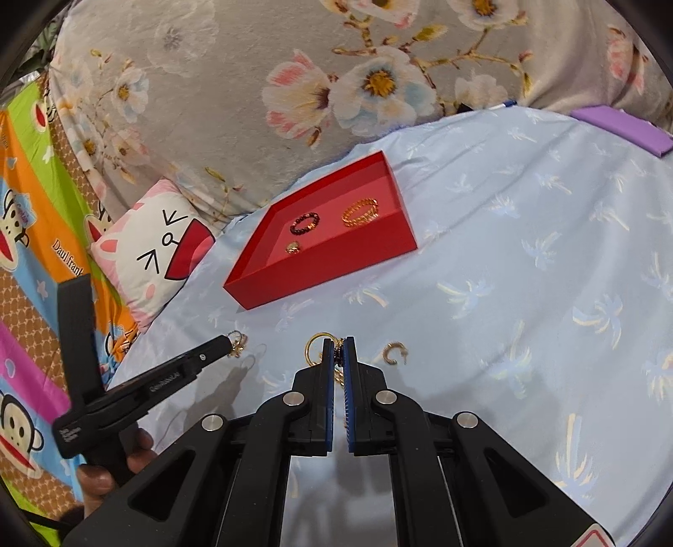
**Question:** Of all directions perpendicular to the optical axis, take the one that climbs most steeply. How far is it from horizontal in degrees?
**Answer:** 58

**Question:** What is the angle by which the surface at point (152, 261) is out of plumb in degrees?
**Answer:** 22

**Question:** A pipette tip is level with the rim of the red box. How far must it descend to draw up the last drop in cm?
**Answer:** 4.6

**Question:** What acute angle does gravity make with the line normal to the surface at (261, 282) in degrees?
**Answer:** 89

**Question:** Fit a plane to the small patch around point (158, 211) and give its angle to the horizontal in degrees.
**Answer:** 53

